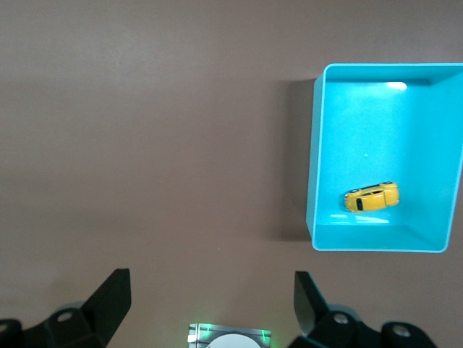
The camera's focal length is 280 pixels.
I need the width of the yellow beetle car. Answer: about 4.7cm
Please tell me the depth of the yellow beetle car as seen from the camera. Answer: about 54.1cm
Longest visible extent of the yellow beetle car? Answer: about 10.2cm
